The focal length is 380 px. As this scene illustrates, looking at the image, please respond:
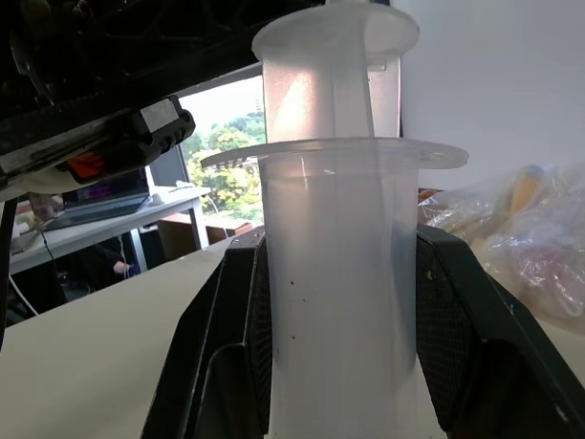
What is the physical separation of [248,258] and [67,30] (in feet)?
0.22

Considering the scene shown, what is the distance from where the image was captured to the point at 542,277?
31.3cm

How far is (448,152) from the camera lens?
3.18 inches

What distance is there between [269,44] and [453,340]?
6.7 cm

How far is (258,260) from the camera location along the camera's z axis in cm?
8.2

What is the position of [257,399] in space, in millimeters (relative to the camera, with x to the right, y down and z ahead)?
(-6, 33, 68)

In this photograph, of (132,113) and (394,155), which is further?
(132,113)

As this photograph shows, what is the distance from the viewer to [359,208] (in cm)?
7.5

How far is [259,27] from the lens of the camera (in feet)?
0.27

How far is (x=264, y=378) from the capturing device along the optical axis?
0.07 metres

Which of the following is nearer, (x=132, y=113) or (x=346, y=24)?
(x=346, y=24)

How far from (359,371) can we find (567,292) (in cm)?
30.4

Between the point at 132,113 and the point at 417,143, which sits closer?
the point at 417,143

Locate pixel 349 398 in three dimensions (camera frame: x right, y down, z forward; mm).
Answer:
(12, 38, 81)

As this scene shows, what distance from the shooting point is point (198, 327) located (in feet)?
0.21

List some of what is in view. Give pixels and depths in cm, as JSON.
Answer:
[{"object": "syringe", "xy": [336, 280], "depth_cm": 7.7}]

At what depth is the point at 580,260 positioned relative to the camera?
0.32 m
